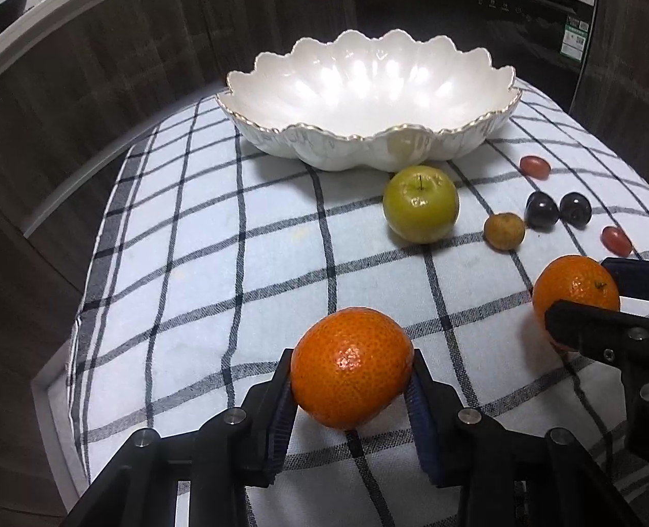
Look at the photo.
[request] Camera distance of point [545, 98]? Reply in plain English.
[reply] Its depth is about 31.5 centimetres.
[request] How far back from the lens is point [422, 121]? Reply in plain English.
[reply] Close to 28.4 centimetres.
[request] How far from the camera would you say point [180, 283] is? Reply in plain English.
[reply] About 20.5 centimetres from the camera.
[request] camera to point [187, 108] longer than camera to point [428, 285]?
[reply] yes
